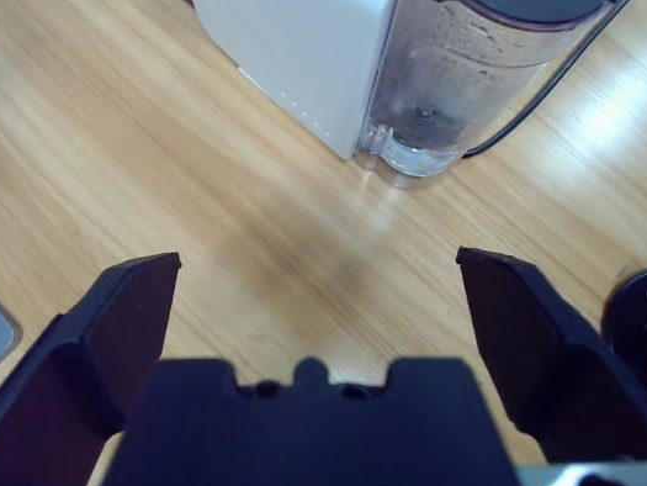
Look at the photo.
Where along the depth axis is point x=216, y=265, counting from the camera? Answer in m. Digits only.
0.279

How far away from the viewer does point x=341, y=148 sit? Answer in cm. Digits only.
29.2

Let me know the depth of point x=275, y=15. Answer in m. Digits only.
0.225

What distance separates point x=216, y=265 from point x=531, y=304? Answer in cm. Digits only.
23.4

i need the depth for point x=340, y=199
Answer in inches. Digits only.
11.7

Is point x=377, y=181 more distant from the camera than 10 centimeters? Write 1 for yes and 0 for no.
1

